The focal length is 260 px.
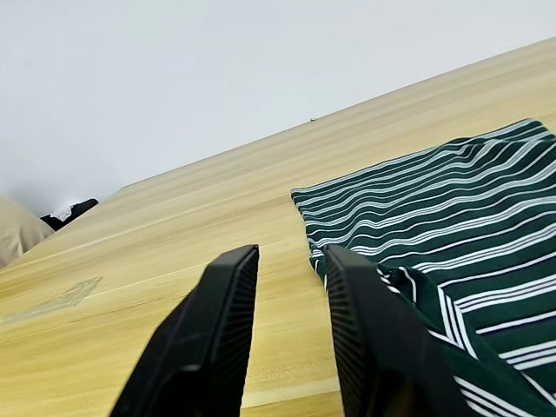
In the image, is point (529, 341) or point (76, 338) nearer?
point (529, 341)

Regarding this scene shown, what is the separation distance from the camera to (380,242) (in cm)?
22.7

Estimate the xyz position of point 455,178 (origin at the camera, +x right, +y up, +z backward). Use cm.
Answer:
(17.7, 4.8, -26.9)

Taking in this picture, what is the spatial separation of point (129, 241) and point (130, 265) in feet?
0.310

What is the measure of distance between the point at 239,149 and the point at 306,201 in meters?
0.456

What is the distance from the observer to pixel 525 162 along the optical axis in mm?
245

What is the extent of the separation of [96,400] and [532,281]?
0.974 feet

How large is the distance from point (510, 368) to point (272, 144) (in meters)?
0.592

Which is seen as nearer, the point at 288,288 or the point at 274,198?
the point at 288,288

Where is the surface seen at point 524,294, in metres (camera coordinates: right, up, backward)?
(0.139, -0.039, -0.150)

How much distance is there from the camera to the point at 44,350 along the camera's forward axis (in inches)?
10.08

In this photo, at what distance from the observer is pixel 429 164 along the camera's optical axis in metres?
0.313

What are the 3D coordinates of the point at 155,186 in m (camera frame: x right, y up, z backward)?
(-0.325, 0.101, -0.670)

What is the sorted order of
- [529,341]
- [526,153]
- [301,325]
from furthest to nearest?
[526,153] → [301,325] → [529,341]

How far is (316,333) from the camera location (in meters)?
0.177

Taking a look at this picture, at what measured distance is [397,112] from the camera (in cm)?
52.0

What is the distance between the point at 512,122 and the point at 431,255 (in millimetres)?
290

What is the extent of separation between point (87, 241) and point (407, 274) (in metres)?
0.560

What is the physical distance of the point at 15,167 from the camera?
2.835 feet

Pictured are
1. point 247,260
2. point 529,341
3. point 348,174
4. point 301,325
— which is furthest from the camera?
point 348,174

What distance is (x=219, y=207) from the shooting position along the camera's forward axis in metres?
0.428

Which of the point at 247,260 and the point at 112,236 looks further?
the point at 112,236

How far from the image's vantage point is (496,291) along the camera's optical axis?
0.157m
